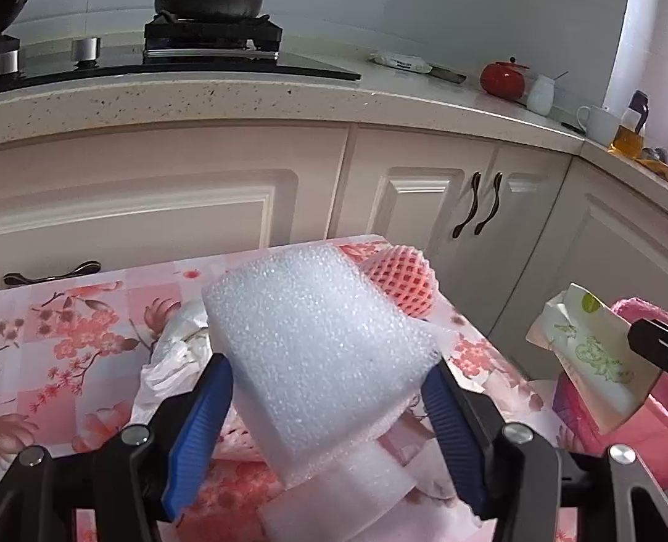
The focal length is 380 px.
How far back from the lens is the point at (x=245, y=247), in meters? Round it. 0.46
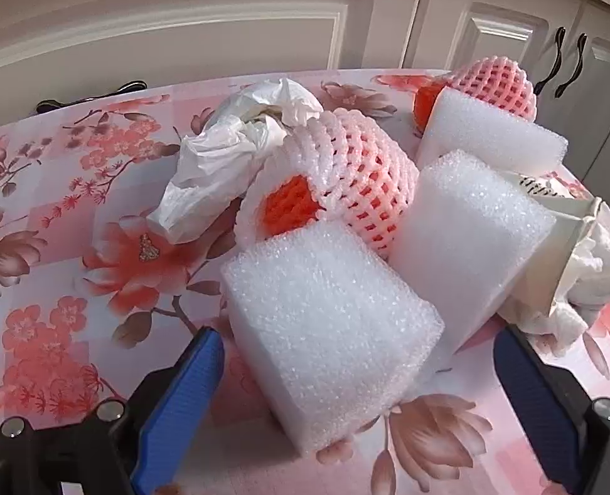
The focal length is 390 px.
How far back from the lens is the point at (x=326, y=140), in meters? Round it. 0.15
